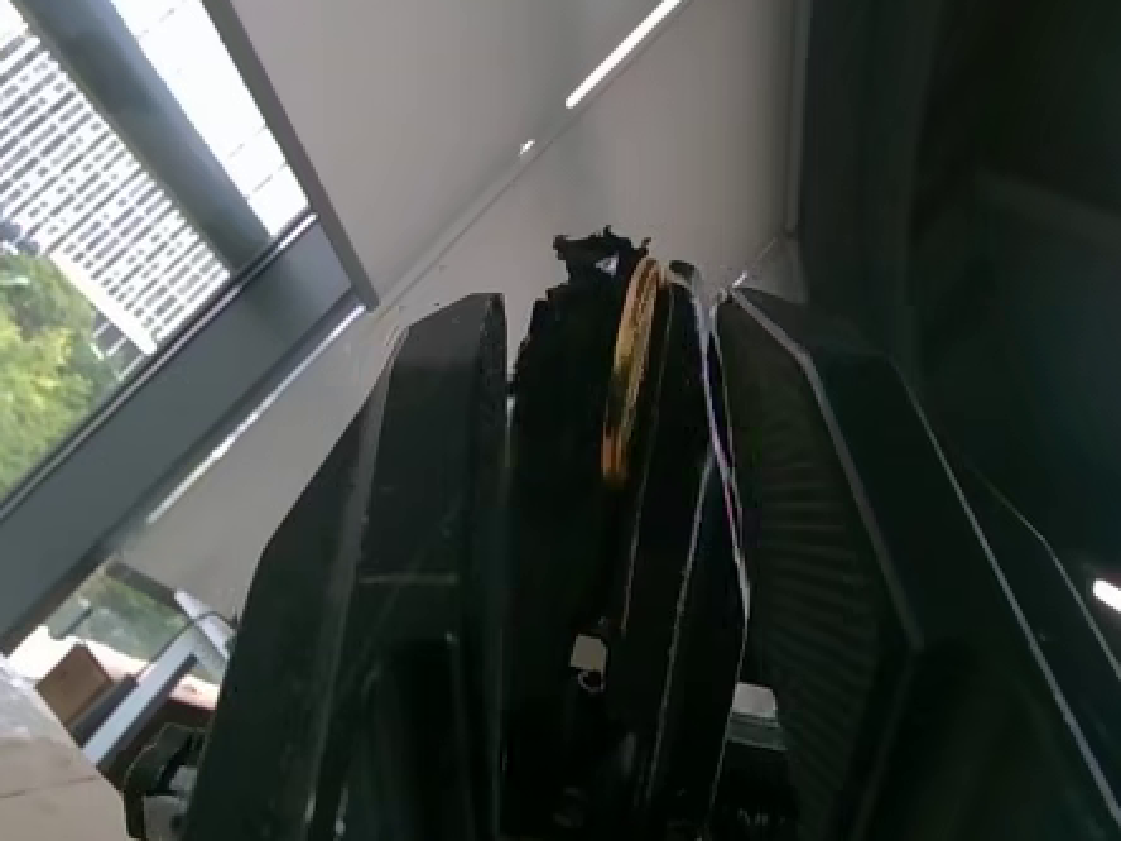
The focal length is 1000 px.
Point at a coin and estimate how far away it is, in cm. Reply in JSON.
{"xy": [627, 372], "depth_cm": 9.9}
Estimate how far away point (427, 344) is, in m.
0.086
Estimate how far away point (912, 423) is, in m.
0.071
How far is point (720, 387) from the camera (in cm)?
9.9
